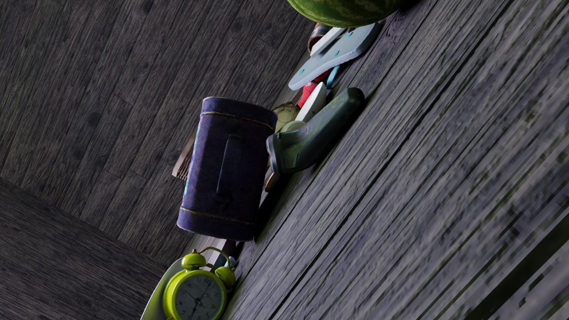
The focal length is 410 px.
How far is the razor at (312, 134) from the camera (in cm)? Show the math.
Edge pixels: (270, 158), (364, 99)
Actual size parallel to the image plane: about 13.6 cm
Size in pixels = sqrt((364 - 270)^2 + (158 - 99)^2) = 111 px
Depth = focal length * actual size / size in pixels = 410 * 13.6 / 111 = 50.2 cm
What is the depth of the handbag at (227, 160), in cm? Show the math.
Edge pixels: (239, 100), (211, 237)
Actual size parallel to the image plane: about 22.8 cm
Size in pixels = sqrt((239 - 211)^2 + (237 - 100)^2) = 140 px
Depth = focal length * actual size / size in pixels = 410 * 22.8 / 140 = 66.8 cm
